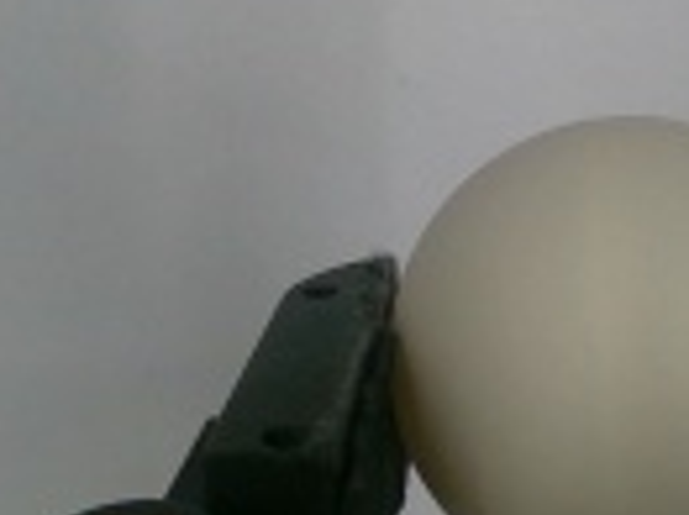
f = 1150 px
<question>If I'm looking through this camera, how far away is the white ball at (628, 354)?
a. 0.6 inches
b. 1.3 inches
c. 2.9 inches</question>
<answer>c. 2.9 inches</answer>
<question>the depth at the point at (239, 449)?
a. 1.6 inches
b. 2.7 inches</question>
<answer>b. 2.7 inches</answer>
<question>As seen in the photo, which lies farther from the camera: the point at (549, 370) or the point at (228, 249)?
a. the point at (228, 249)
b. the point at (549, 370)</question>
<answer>a. the point at (228, 249)</answer>
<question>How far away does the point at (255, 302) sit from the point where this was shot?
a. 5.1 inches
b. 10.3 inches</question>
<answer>b. 10.3 inches</answer>
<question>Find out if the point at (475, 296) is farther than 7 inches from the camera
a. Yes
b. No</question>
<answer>b. No</answer>
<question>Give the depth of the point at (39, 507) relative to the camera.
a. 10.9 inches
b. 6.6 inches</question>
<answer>a. 10.9 inches</answer>
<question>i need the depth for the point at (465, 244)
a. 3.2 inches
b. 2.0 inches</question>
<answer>a. 3.2 inches</answer>
